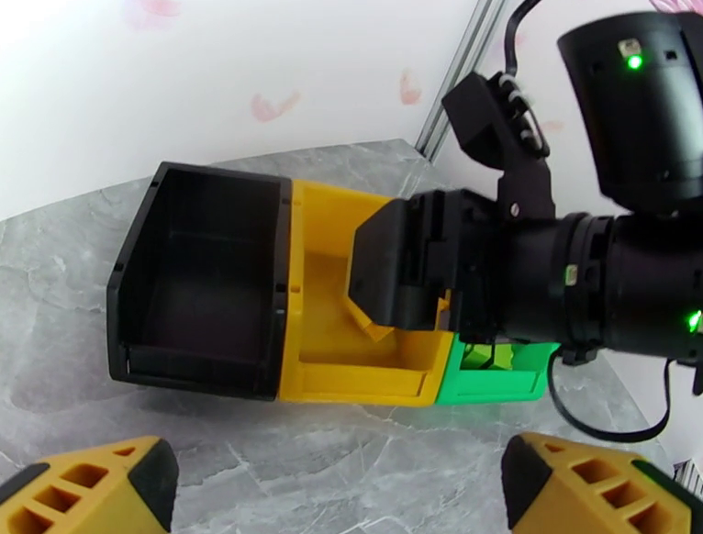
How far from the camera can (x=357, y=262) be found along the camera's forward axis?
20.1cm

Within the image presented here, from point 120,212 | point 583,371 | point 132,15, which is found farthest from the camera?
point 583,371

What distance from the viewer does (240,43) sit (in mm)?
343

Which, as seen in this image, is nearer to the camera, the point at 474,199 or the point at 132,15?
the point at 474,199

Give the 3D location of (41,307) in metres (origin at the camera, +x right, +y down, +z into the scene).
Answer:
(-0.271, 0.035, 0.249)

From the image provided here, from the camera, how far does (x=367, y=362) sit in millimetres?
318

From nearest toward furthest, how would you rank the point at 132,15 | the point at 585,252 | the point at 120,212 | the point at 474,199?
the point at 585,252
the point at 474,199
the point at 132,15
the point at 120,212

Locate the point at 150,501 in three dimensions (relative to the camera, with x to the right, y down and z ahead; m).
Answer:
(-0.049, 0.058, 0.071)

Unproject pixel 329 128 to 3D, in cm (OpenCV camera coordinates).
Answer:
(-3.1, -19.2, 51.3)

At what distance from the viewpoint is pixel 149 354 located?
22.3 centimetres

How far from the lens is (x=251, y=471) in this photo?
0.766ft

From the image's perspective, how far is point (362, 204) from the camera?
347 mm

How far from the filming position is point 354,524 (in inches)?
8.92

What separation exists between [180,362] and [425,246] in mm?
173

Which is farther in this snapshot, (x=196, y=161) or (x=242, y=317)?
(x=196, y=161)

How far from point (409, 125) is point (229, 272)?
412 mm

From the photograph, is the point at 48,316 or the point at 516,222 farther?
the point at 48,316

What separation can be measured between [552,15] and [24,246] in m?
0.72

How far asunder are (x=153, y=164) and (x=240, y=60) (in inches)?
6.03

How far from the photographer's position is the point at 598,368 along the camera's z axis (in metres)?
0.41

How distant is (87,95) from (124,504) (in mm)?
371

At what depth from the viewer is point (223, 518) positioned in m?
0.20

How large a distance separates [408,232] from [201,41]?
31.0 cm
